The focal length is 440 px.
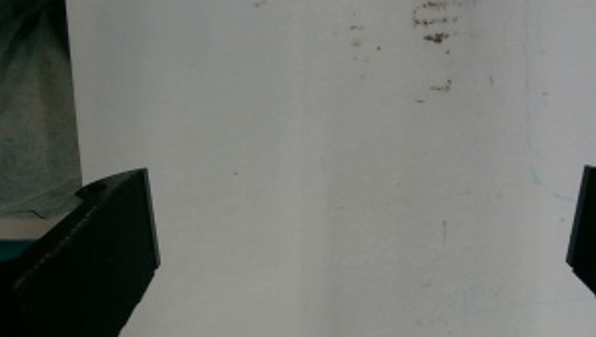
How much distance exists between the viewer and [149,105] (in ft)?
0.947

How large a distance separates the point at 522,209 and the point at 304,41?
0.625ft

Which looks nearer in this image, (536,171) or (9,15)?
(536,171)

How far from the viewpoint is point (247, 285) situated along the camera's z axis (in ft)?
0.985

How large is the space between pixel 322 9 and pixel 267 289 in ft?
0.631

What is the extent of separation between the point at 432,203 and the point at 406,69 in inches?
3.68

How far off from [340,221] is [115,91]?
172mm

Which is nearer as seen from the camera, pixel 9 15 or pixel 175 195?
pixel 175 195

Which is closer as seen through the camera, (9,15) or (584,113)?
(584,113)

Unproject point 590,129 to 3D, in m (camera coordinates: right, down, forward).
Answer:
(0.205, -0.027, 0.295)

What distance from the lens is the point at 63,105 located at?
36.3 centimetres

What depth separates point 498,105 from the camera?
0.292 meters

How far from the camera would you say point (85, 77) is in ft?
0.939

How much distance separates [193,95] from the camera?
0.289m

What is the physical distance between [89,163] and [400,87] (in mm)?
212

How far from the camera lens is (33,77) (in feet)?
1.193

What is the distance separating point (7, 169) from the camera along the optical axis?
363 mm

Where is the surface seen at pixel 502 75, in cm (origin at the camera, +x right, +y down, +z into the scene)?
(14.0, -6.4, 29.0)

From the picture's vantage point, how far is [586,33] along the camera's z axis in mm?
289

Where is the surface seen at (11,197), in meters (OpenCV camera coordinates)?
(-0.238, 0.024, 0.370)

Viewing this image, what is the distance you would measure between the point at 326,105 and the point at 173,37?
10.9 centimetres
